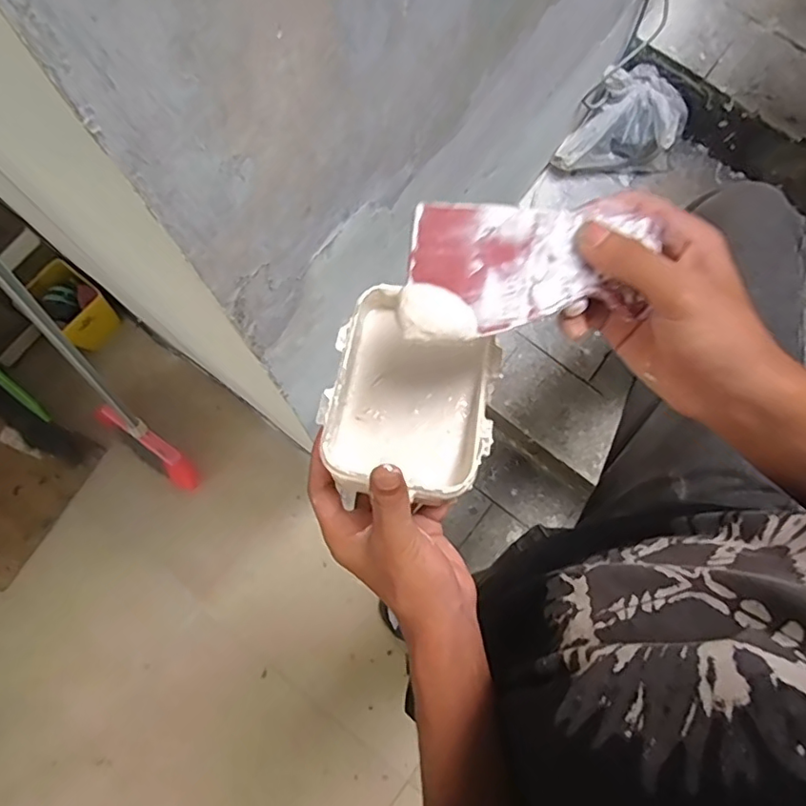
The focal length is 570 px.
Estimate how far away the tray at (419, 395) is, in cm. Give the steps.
Opposite edges: (366, 290), (365, 493)
Real span: about 13.0 cm
Span in pixels = sqrt((366 - 365)^2 + (493 - 290)^2) = 203 px
Depth = focal length * real span / span in pixels = 570 * 13.0 / 203 = 36.5 cm
